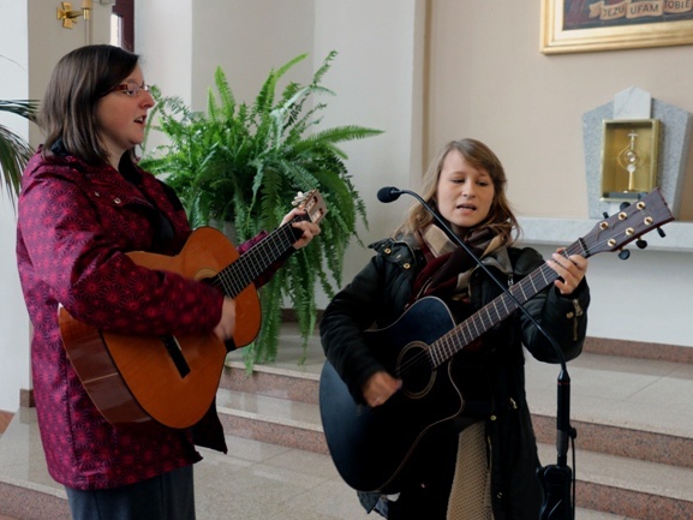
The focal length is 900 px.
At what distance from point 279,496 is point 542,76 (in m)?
2.95

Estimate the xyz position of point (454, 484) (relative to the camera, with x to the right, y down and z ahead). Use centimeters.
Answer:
(23, 48, 191)

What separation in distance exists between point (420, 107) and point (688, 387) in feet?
7.46

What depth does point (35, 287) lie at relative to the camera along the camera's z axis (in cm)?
166

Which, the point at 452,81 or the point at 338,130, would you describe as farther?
the point at 452,81

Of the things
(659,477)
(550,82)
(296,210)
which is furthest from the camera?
(550,82)

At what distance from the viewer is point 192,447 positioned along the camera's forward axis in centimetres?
178

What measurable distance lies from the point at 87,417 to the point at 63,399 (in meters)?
0.06

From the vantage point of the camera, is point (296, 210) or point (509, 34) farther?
point (509, 34)

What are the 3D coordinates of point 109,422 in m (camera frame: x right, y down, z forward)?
(-0.43, 0.29, 1.63)

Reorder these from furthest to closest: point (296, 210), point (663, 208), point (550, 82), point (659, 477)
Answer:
point (550, 82) → point (659, 477) → point (296, 210) → point (663, 208)

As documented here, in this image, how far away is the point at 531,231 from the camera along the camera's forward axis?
15.9 ft

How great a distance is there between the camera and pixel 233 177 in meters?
4.28

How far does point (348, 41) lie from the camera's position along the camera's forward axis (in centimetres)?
548

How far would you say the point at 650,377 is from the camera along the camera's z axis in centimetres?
420

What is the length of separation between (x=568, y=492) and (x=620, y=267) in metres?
3.52

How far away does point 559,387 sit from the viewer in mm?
1554

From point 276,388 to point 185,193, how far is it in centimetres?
101

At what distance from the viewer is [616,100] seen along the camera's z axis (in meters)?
4.75

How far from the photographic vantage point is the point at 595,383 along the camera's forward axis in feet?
13.2

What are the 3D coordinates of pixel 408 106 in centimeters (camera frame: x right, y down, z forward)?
(37, -90, 526)

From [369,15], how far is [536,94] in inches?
43.9

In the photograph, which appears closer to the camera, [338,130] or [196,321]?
[196,321]
